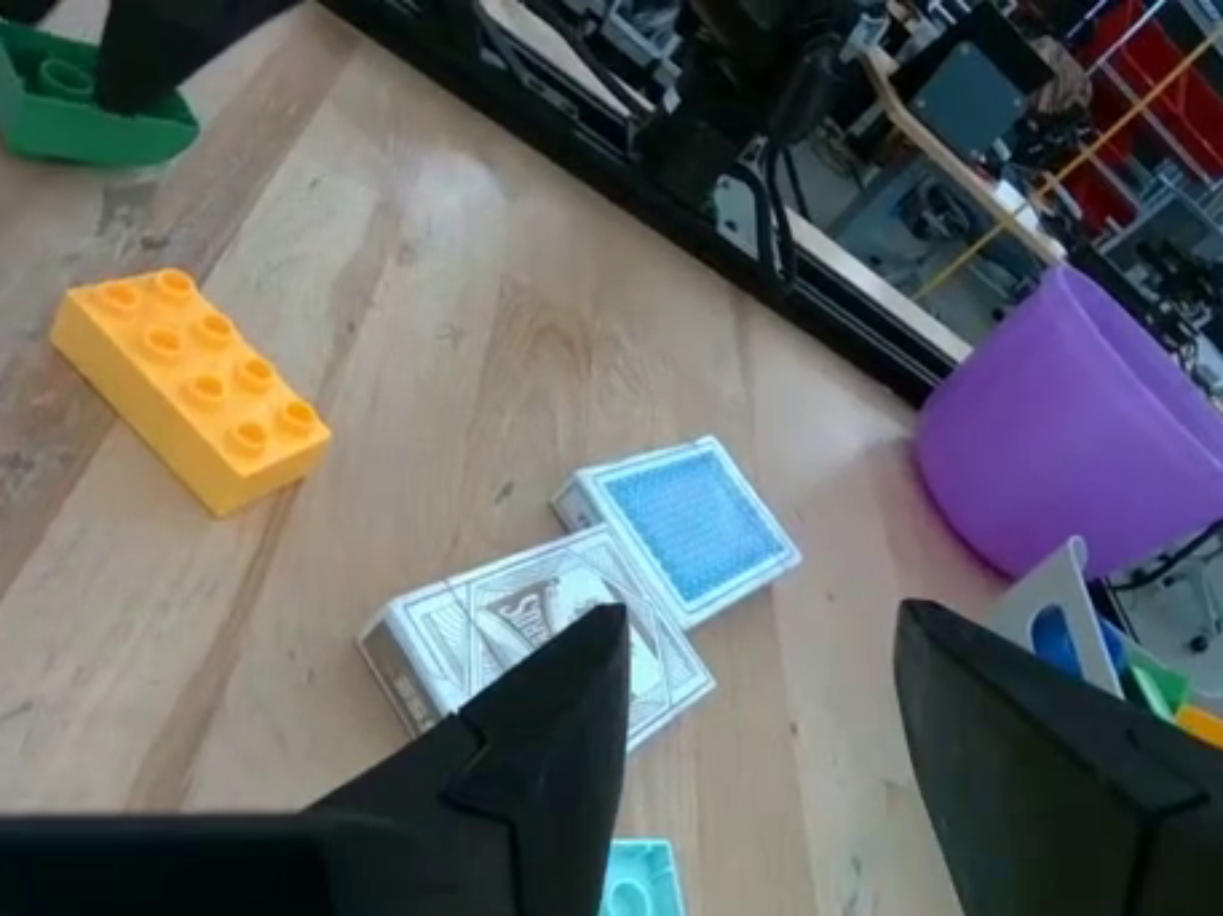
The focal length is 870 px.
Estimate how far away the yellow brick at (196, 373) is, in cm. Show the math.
Real span ~ 3.4 cm
Edge pixels: (138, 430), (236, 335)
Span in the image = sqrt((236 - 138)**2 + (430 - 335)**2) = 136 px
Distance = focal length * real span / span in the image = 870 * 3.4 / 136 = 21.8 cm
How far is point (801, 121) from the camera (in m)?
0.462
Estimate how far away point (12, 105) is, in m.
0.236
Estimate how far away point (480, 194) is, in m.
0.400
